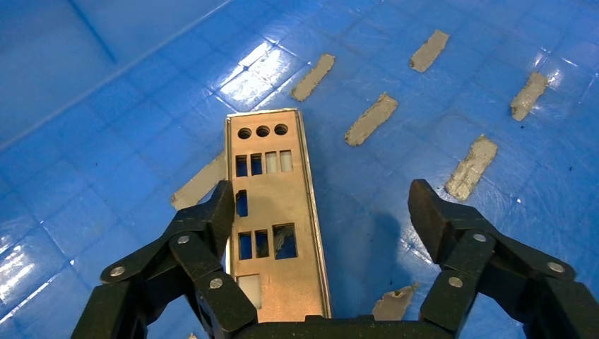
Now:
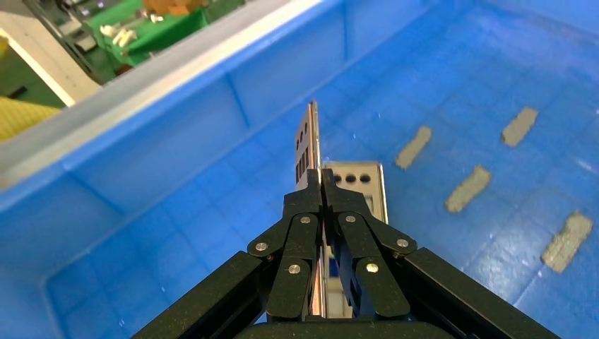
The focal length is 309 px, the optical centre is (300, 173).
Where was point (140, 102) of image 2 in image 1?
out of view
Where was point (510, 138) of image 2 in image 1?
[419, 64]
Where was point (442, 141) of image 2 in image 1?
[346, 69]
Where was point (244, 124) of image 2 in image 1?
[108, 60]
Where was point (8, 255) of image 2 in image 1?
out of view
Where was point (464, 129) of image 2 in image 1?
[371, 55]
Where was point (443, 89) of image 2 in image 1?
[350, 13]
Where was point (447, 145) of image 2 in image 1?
[351, 74]
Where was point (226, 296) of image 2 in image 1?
on the gripper
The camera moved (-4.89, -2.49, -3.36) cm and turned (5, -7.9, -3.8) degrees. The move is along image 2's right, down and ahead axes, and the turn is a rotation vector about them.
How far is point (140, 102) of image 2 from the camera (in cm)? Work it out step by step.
Match in image 1: out of view, so can't triangulate
Depth by eye ≈ 28.8 cm
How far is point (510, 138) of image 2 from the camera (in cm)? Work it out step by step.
Match in image 1: (419, 64)
Lens distortion: small
With the camera's turn undone = (419, 64) rotated by (-5, 7.9, 3.8) degrees = (474, 97)
Disparity in y = 97 − 138 = -41 px
Pixels from centre = 97 − 173 = -76 px
Depth = (focal length × move down − pixels from centre × move ahead) / disparity = (309 × (-2.49) − (-76) × (-3.36)) / (-41) = (-769.41 − 255.36) / (-41) = -1024.77 / (-41) = 25.0 cm
